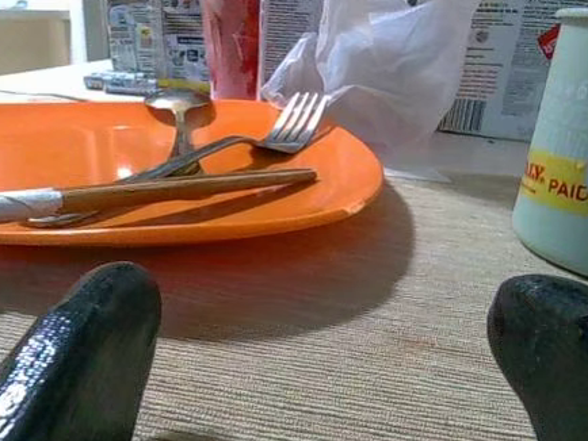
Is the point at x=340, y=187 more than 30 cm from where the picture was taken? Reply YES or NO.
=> NO
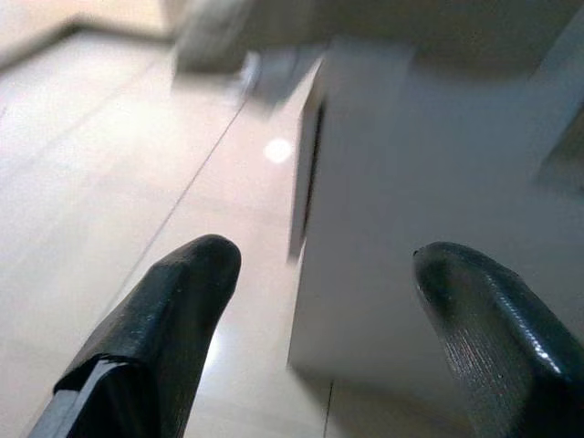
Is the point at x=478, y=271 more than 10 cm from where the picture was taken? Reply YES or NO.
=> NO
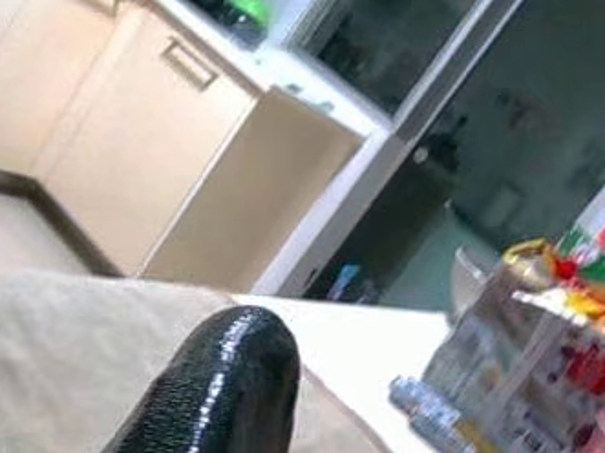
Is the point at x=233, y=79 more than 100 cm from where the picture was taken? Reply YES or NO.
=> YES
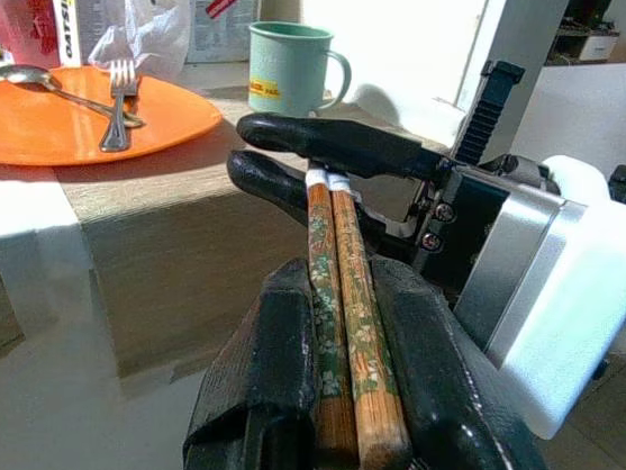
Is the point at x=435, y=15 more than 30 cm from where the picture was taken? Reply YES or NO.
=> YES
